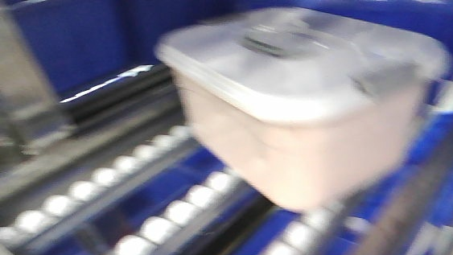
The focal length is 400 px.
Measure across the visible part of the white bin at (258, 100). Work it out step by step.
Physical span ≈ 28.5 cm
Edge pixels: (176, 82), (410, 133)
Span in pixels = √((410 - 176)² + (133 - 82)²) = 239 px
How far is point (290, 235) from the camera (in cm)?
42.4
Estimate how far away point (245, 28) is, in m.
0.522
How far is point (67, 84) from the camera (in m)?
0.714
